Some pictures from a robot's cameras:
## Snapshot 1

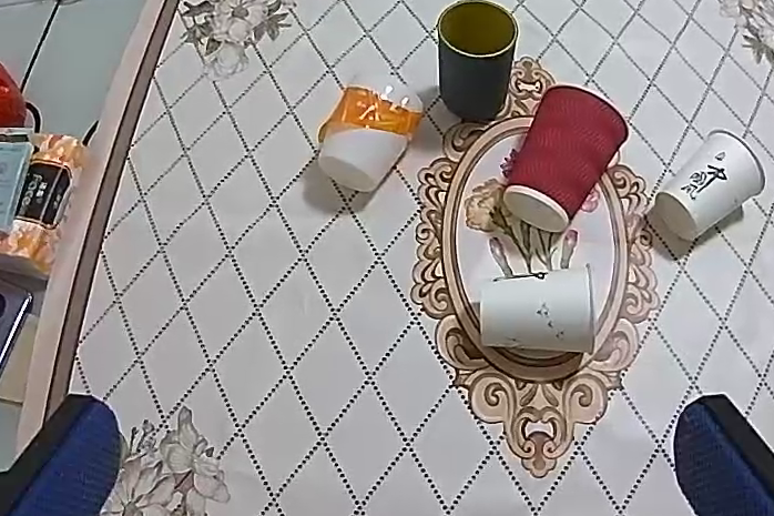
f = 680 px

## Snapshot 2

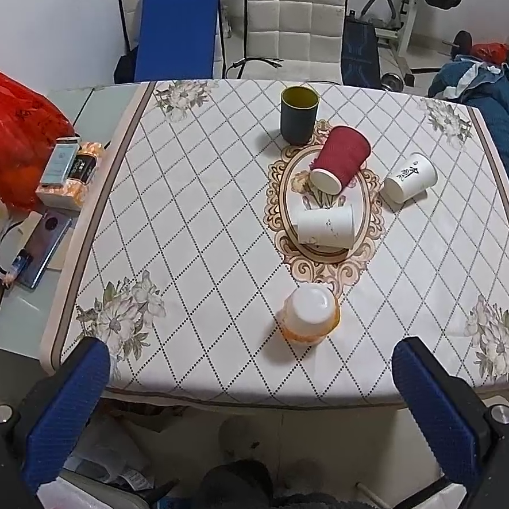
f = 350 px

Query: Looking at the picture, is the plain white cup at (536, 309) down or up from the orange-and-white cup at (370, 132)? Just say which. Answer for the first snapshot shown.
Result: Down.
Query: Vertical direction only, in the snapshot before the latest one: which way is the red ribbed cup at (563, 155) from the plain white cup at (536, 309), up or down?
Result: Up.
